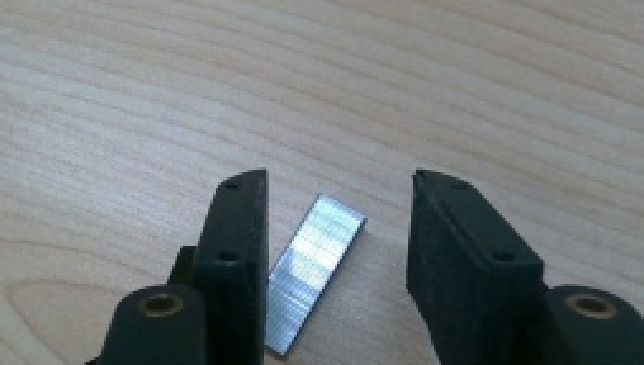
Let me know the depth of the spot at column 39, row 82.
~15.0 cm

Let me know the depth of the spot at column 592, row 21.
~15.1 cm

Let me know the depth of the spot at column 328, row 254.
~12.2 cm

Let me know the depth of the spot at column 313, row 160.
~13.9 cm

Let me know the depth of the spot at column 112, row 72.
~15.0 cm

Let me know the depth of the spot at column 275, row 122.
~14.3 cm

